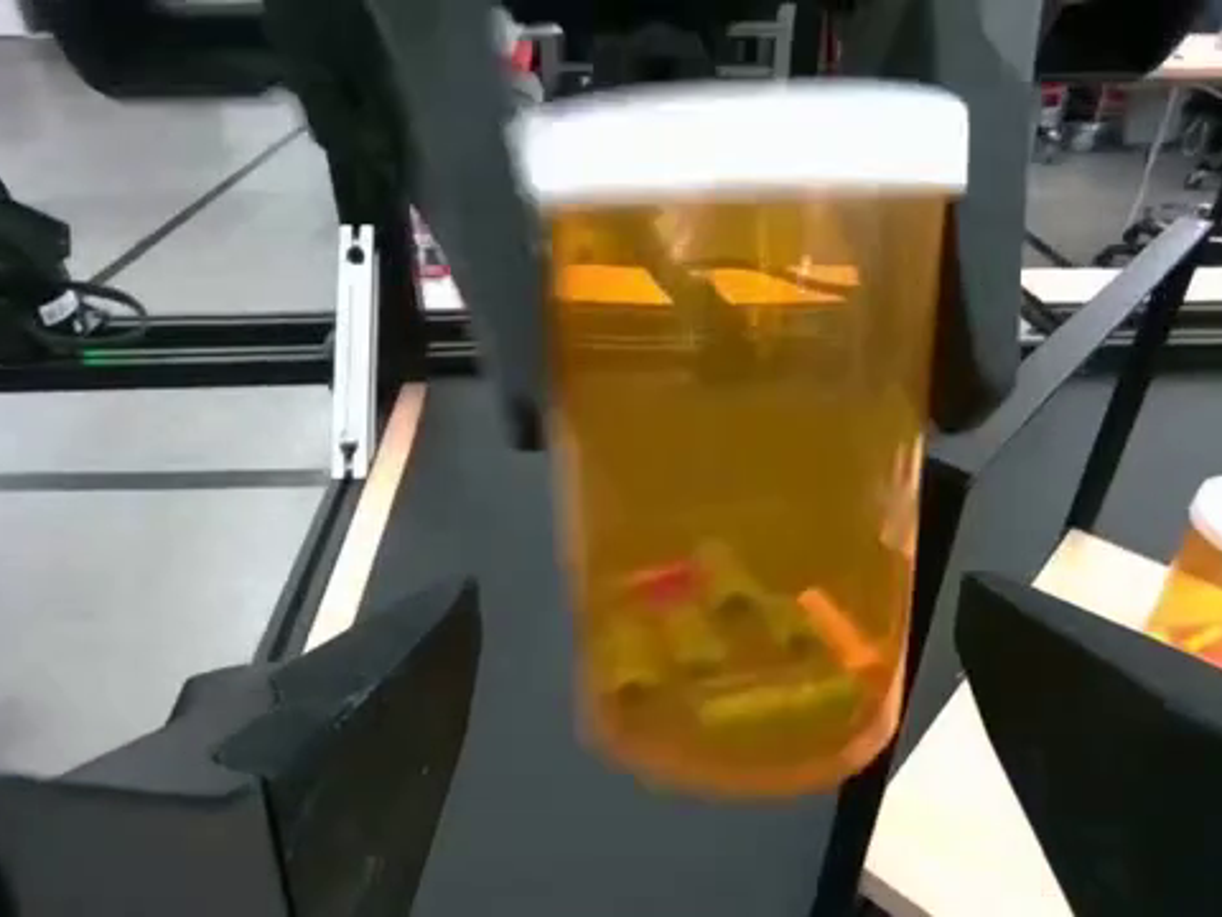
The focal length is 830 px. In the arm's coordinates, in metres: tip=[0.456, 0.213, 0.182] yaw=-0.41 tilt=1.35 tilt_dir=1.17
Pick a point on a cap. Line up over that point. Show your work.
Cap: pixel (742, 146)
Where the gripper would land: (719, 602)
Offset right in the image ≈ 0.000 m
Offset up in the image ≈ -0.008 m (measured in the arm's xy plane; from this camera angle, the point appears above the landing spot)
Image right, in the arm's axes = (cos(yaw), sin(yaw)) = (cos(-0.41), sin(-0.41)) = (0.917, -0.399)
Image up, in the arm's axes = (-sin(yaw), cos(yaw)) = (0.399, 0.917)
Move = offset right × image right + offset up × image up = 0.000 × (0.917, -0.399) + (-0.008) × (0.399, 0.917) = (-0.003, -0.007) m
Target = tip + move = (0.456, 0.213) + (-0.003, -0.007) = (0.453, 0.206) m
Distance to move = √((-0.003)² + (-0.007)²) = 0.008 m
Lined up to begin with (within 0.02 m)? 0.008 < 0.02, so yes
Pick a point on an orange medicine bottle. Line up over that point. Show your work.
Orange medicine bottle: pixel (749, 485)
Where the gripper would land: (719, 602)
Offset right in the image ≈ 0.001 m
Offset up in the image ≈ -0.013 m (measured in the arm's xy plane; from this camera angle, the point appears above the landing spot)
Image right, in the arm's axes = (cos(yaw), sin(yaw)) = (cos(-0.41), sin(-0.41)) = (0.917, -0.399)
Image up, in the arm's axes = (-sin(yaw), cos(yaw)) = (0.399, 0.917)
Move = offset right × image right + offset up × image up = 0.001 × (0.917, -0.399) + (-0.013) × (0.399, 0.917) = (-0.004, -0.012) m
Target = tip + move = (0.456, 0.213) + (-0.004, -0.012) = (0.452, 0.201) m
Distance to move = √((-0.004)² + (-0.012)²) = 0.013 m
Lined up to begin with (within 0.02 m)? 0.013 < 0.02, so yes
